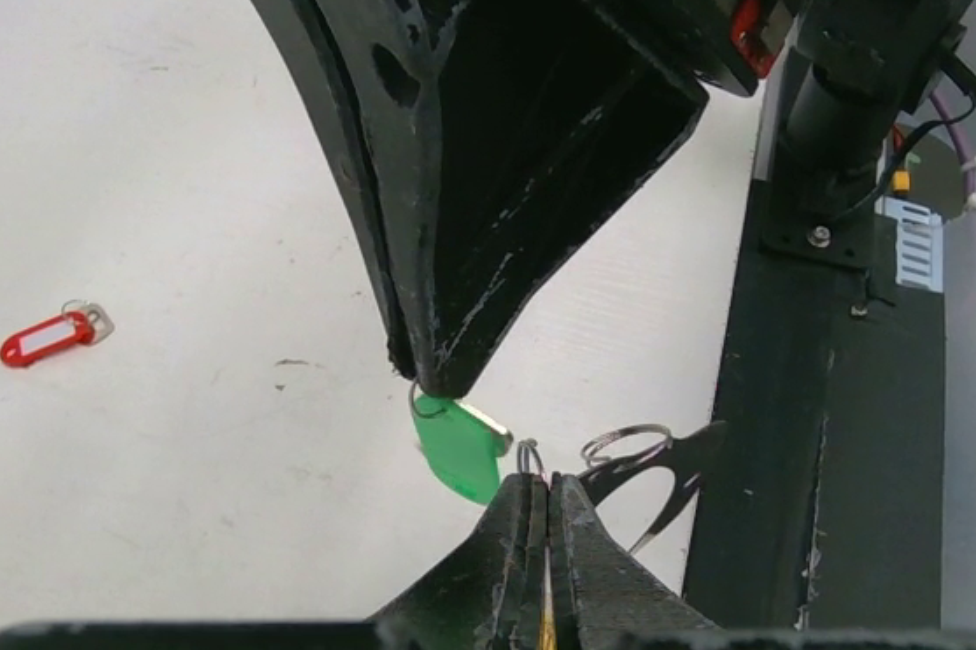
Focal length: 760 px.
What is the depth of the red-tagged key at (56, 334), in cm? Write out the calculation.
Physical span ≈ 4.9 cm
Edges: (0, 356), (90, 322)
Span in pixels = sqrt((90 - 0)^2 + (356 - 322)^2) = 96 px
Distance from the camera = focal length * physical span / span in pixels = 760 * 4.9 / 96 = 38.8 cm
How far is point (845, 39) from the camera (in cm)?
40.2
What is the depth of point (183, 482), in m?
0.385
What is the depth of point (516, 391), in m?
0.418
